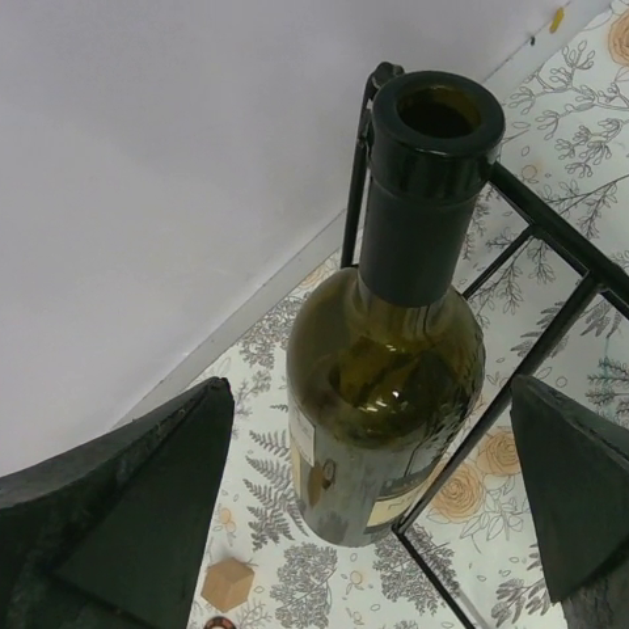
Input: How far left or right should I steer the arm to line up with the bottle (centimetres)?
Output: 0.5 centimetres right
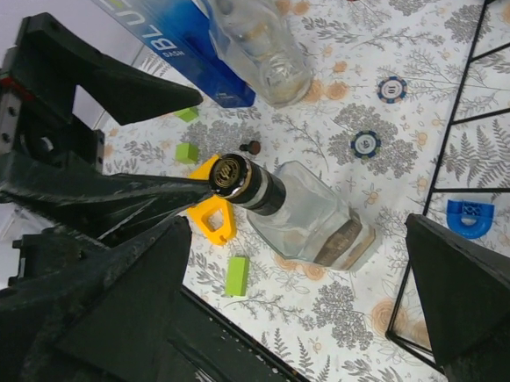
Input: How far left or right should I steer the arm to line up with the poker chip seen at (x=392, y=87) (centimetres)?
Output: 12.6 centimetres right
